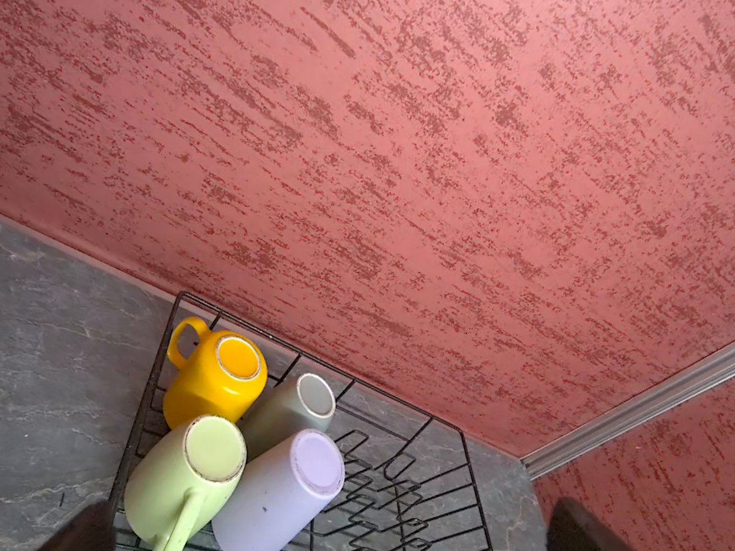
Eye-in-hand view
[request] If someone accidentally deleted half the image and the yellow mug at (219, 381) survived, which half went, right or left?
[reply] right
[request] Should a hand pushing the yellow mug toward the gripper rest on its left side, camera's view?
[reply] yes
